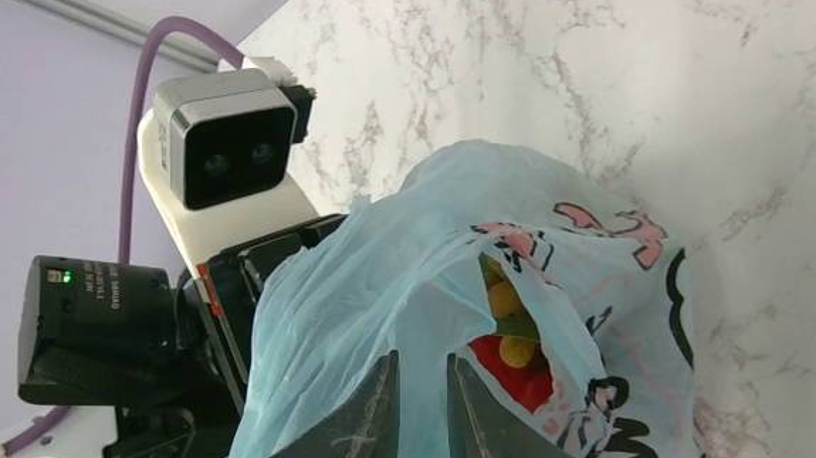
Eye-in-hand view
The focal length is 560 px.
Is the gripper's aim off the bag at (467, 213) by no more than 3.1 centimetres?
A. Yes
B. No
A
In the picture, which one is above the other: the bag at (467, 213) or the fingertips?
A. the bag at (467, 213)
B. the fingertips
A
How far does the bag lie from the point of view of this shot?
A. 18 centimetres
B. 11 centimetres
A
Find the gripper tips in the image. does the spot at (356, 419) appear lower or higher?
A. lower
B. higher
A
